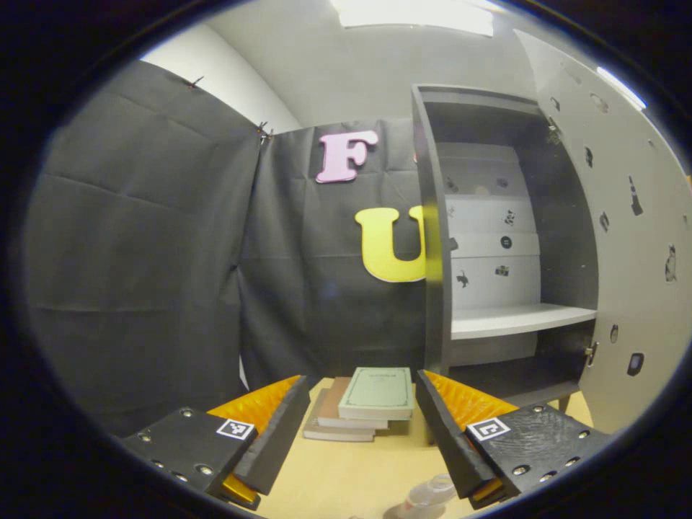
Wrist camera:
The distance between the lens and pixel <504, 150> is 63.4 cm.
The scene depth at the pale shelf at <519, 318> is 37.0 cm.
Depth comparison of pixel <492, 236> and pixel <389, 214>: the farther is pixel <389, 214>.
Pixel <414, 254> appears at a camera distance of 84.0 cm.
The range from the camera to pixel <249, 291> is 93.0 cm.
The estimated depth of pixel <286, 290> from the camera is 92.5 cm.
Taking depth into account, pixel <286, 290> and pixel <414, 254> are 53.7 cm apart.
